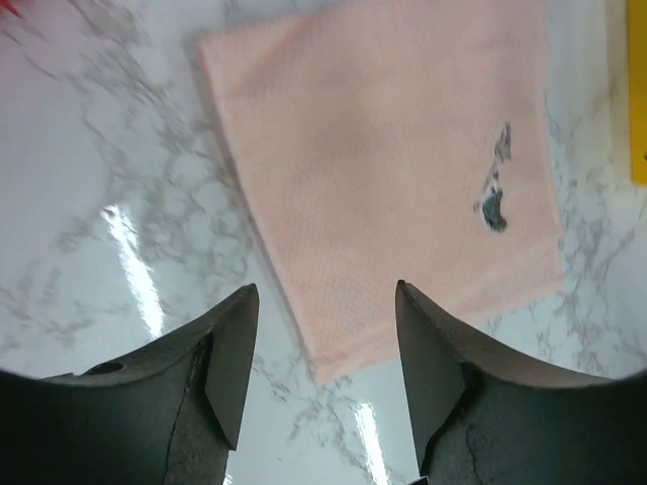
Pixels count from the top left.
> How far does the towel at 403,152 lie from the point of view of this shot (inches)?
11.6 in
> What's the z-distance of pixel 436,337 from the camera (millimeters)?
93 mm
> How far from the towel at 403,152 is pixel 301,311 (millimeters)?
140 mm
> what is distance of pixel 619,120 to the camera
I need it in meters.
0.353 m
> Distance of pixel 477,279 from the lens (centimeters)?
33.7 cm
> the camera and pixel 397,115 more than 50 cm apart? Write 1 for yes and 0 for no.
0
